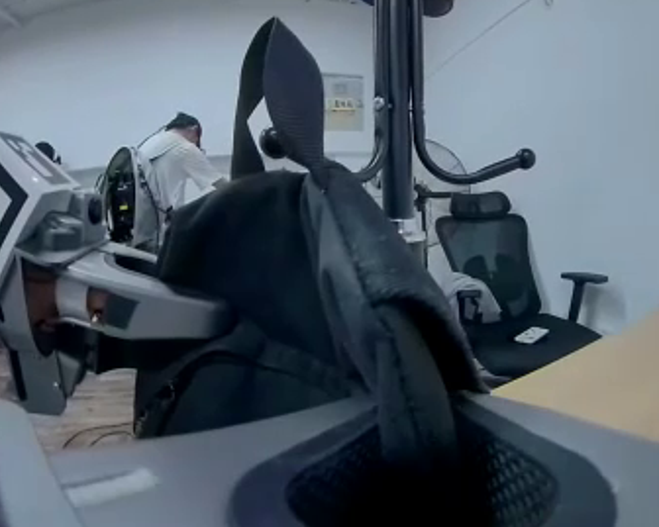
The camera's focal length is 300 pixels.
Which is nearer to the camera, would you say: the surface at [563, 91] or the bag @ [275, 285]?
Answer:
bag @ [275, 285]
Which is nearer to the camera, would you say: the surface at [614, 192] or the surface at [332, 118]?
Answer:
surface at [614, 192]
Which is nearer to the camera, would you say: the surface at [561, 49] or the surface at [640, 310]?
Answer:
surface at [640, 310]
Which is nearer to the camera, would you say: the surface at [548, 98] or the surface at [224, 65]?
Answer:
surface at [548, 98]
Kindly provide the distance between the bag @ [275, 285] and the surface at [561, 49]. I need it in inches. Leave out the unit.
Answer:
61.9
